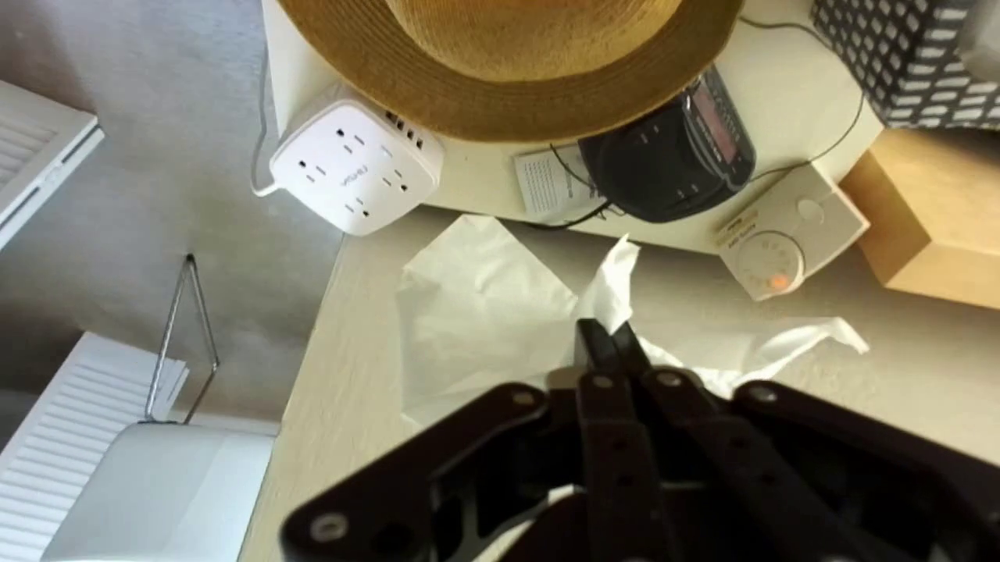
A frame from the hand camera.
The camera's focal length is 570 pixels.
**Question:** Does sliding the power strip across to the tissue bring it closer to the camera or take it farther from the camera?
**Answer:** closer

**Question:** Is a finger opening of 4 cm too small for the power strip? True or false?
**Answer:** true

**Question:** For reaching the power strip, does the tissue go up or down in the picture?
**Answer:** up

